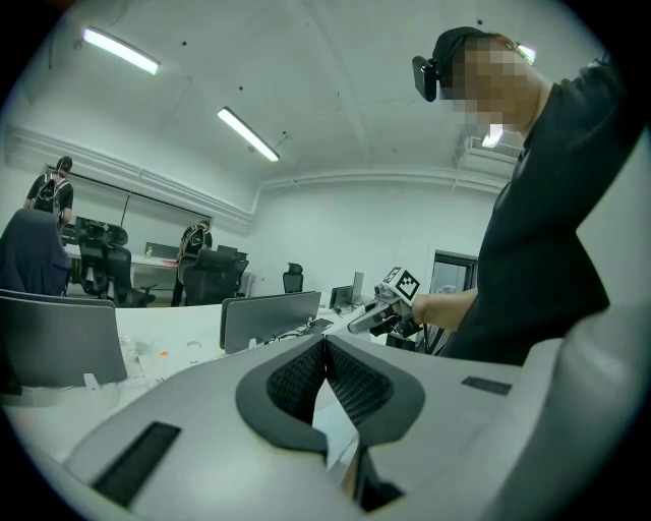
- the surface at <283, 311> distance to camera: 84.8 cm
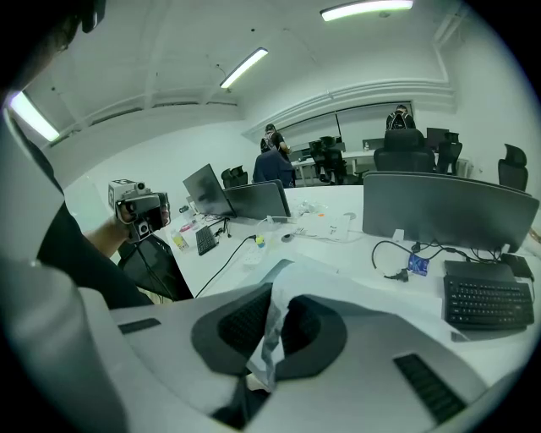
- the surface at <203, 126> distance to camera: 269.6 cm
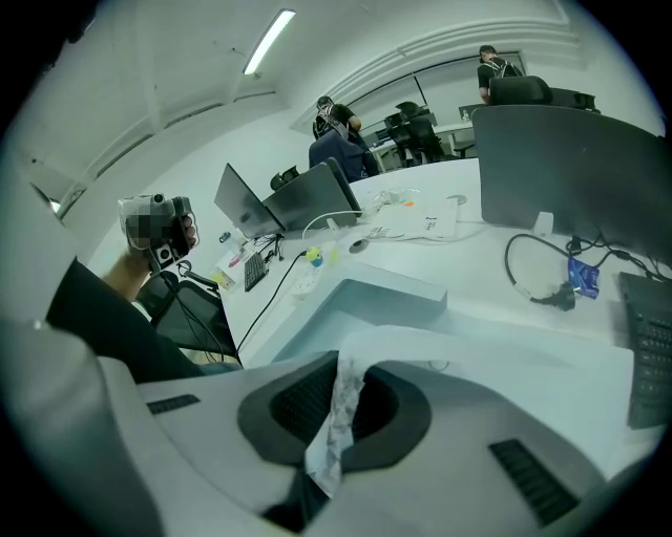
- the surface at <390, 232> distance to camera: 43.7 cm
